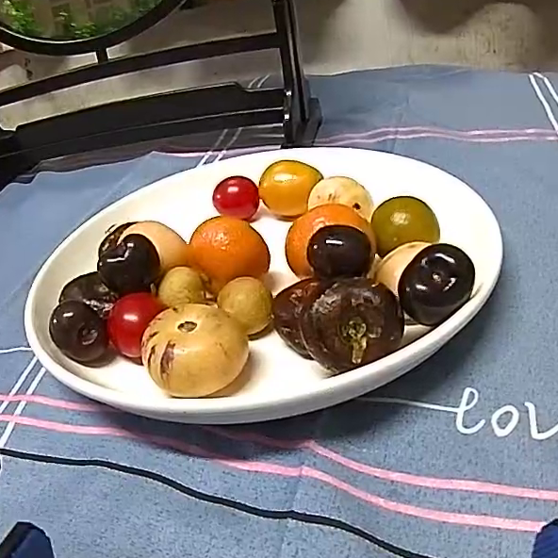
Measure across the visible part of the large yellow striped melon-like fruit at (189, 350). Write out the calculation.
Actual size ≈ 4.6 cm
Opposite edges: (140, 355), (249, 346)
Size in pixels = √((249 − 140)² + (355 − 346)²) = 109 px
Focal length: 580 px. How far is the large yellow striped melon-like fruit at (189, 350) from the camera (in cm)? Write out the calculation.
Distance from the camera = focal length × actual size ÷ size in pixels = 580 × 4.6 ÷ 109 = 24.5 cm
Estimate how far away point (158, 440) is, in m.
0.250
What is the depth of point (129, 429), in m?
0.257
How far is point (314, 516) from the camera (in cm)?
20.6
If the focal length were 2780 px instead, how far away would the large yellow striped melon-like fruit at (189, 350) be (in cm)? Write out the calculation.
Distance from the camera = focal length × actual size ÷ size in pixels = 2780 × 4.6 ÷ 109 = 117.3 cm
